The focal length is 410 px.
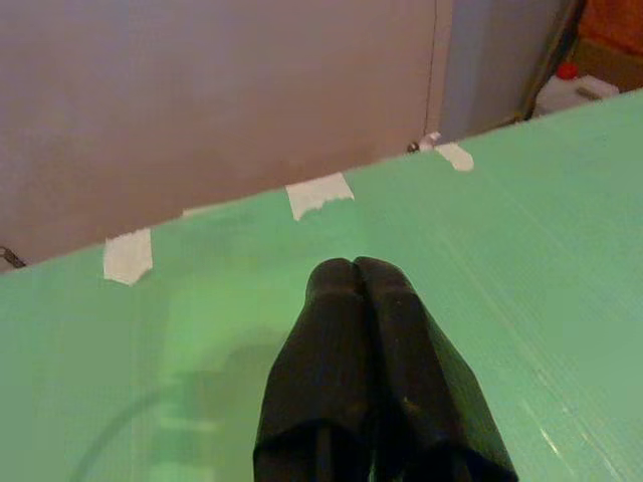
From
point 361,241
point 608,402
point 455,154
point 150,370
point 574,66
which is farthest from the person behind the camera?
point 574,66

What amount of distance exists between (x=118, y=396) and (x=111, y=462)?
0.107 ft

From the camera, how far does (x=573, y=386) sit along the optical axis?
7.45 inches

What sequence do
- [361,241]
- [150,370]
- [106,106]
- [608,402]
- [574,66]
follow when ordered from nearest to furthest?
[608,402], [150,370], [361,241], [106,106], [574,66]

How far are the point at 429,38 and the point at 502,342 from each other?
70.1 cm

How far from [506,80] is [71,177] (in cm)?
88.7

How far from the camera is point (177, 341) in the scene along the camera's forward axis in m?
0.233

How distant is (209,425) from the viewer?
201 mm

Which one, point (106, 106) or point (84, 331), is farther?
point (106, 106)

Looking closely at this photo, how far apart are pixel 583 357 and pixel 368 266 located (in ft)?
0.536

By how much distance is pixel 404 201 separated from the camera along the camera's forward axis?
0.920ft

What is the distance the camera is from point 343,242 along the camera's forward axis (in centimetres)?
26.4

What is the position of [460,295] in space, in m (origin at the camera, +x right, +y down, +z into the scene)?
(0.075, 0.029, 0.227)

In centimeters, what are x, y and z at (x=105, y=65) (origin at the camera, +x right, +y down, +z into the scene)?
(-28.9, -23.6, 53.6)

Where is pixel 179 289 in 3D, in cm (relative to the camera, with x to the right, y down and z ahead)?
(-9.1, 2.9, 25.7)

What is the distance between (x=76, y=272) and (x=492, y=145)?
1.021ft

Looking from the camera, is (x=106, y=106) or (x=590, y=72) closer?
(x=106, y=106)

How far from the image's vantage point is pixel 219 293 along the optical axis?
0.251 meters

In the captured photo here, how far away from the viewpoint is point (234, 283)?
0.254 m

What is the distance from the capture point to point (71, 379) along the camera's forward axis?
22.7 cm

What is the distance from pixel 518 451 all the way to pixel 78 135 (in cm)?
63.9

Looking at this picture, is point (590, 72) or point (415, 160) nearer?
point (415, 160)

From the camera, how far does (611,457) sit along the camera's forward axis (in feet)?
0.558
